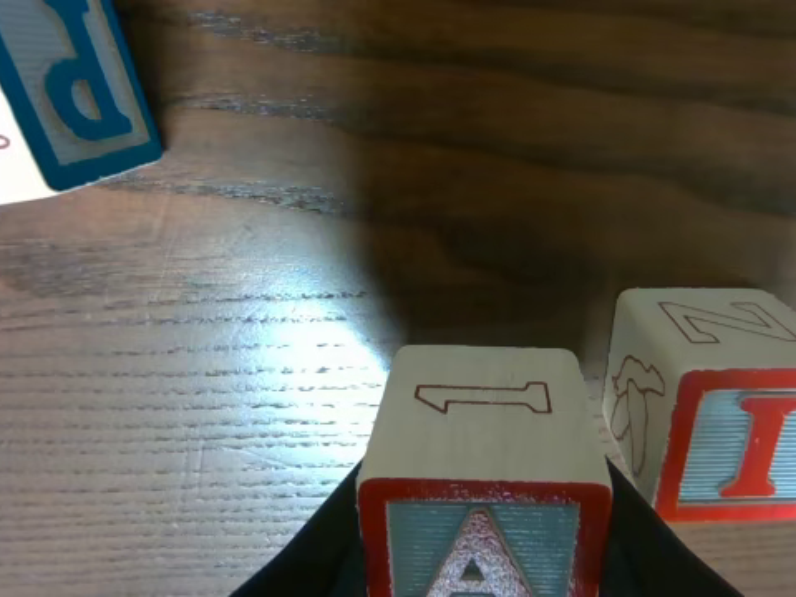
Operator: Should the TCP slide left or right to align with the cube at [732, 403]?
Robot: right
